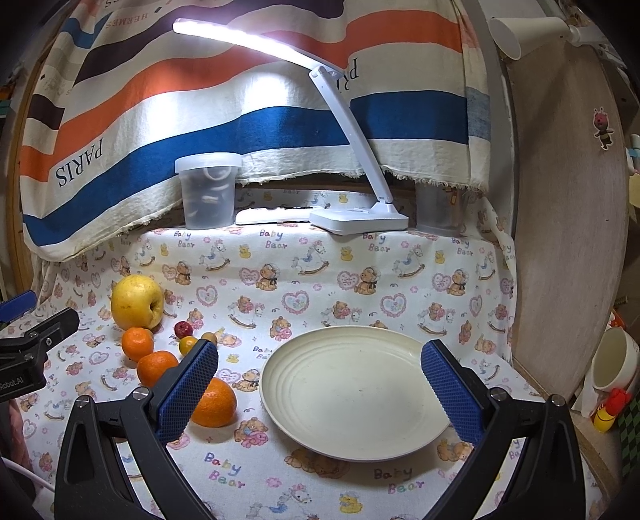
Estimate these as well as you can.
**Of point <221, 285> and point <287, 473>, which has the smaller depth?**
point <287, 473>

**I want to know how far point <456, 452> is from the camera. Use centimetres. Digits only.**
14.3

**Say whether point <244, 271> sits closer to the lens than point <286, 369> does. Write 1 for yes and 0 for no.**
0

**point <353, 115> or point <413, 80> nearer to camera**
point <413, 80>

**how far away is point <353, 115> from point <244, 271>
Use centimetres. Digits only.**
25.3

